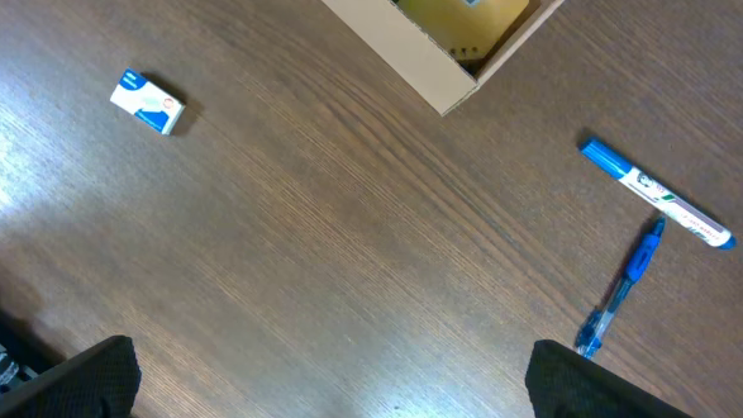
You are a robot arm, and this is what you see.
Operator: which way do i move the gripper sideways to get away from the blue-capped marker at pixel column 609, row 161?
Robot: Left.
Operator: Do the gripper's fingertips sit more than 63 centimeters away from the blue pen at pixel column 595, row 327, measured in a straight line? (yes/no)
Robot: No.
Operator: If someone slid the blue-capped marker at pixel column 609, row 161 over to the blue pen at pixel column 595, row 327, would it travel up or down in the frame?
Robot: Down.
Operator: Would moving the gripper ahead by 60 centimeters leave its fingertips short of the blue-capped marker at pixel column 609, row 161? (yes/no)
Robot: No.
